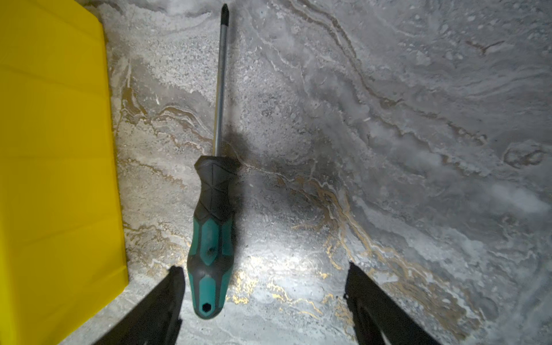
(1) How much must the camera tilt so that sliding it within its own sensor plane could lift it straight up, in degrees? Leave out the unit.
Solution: 82
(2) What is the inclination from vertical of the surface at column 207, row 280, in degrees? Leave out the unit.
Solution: 72
